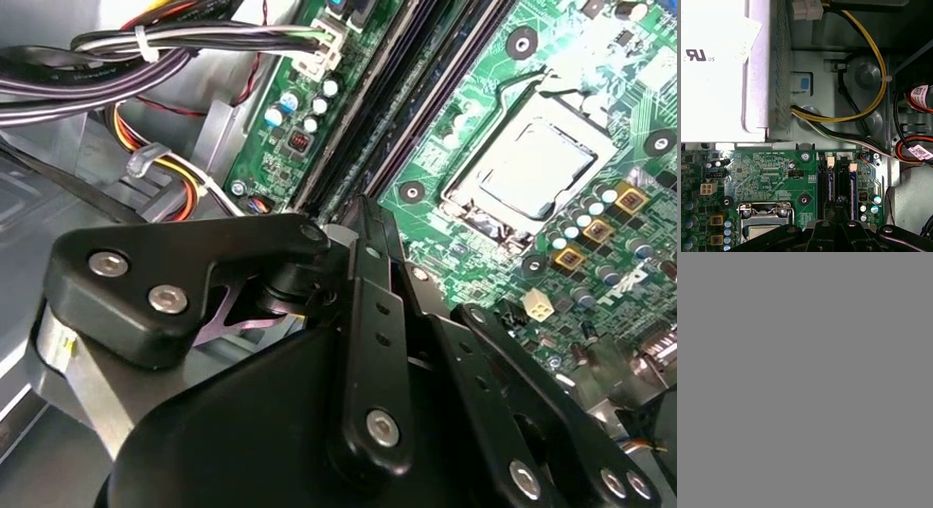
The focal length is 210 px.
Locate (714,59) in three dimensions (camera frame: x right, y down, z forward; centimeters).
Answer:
(-3.1, -2.2, 7.2)

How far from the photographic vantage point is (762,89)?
72 millimetres

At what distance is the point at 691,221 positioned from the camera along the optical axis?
8.00 inches

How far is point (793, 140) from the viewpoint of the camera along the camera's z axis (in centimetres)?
22.2

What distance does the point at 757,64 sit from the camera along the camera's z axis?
0.237 feet

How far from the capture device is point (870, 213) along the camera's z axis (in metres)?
0.20

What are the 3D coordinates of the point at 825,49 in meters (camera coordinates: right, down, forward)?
(0.021, -0.083, 0.227)

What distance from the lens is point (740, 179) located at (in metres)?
0.21

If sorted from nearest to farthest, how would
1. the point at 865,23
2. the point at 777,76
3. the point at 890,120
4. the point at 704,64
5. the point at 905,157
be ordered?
the point at 704,64 < the point at 777,76 < the point at 865,23 < the point at 905,157 < the point at 890,120

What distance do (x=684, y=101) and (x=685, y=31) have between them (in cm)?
2.4

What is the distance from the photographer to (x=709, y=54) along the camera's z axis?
7.2 cm

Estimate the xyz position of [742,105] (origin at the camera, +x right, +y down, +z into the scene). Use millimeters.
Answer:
(-21, -7, 71)

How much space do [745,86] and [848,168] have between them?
0.15m

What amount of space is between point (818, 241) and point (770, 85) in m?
0.07

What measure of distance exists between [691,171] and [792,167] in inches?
3.92

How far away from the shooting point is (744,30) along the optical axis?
0.07m

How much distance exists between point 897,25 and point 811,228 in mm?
163

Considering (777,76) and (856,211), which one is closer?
(777,76)

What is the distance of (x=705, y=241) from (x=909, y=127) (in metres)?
0.24

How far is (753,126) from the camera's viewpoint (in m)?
0.07

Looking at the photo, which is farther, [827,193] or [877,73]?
[877,73]

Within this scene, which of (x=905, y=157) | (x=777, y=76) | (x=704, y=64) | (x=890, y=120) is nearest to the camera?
(x=704, y=64)
